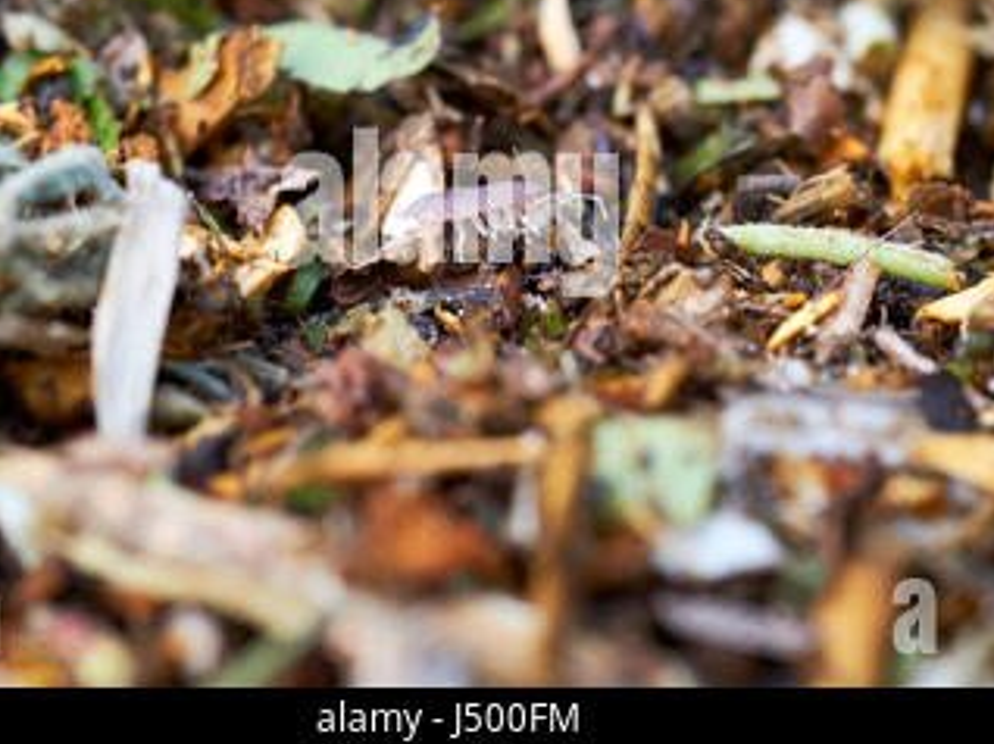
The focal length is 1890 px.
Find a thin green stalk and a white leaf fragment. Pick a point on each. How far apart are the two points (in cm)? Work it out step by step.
Thin green stalk: at (845, 251), depth ≈ 9.4 cm
White leaf fragment: at (135, 304), depth ≈ 8.4 cm
Difference across the image ≈ 3.4 cm
Depth difference = 9.4 − 8.4 = 1.0 cm
Total distance = √(difference across the image² + depth difference²) = √(3.4² + 1.0²) = 3.5 cm
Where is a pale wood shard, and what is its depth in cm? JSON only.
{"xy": [157, 536], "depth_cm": 7.6}
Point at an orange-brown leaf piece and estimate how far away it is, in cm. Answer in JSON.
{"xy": [223, 85], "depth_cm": 10.1}
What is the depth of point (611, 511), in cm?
7.6
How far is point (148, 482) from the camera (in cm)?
7.8
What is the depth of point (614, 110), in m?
0.11
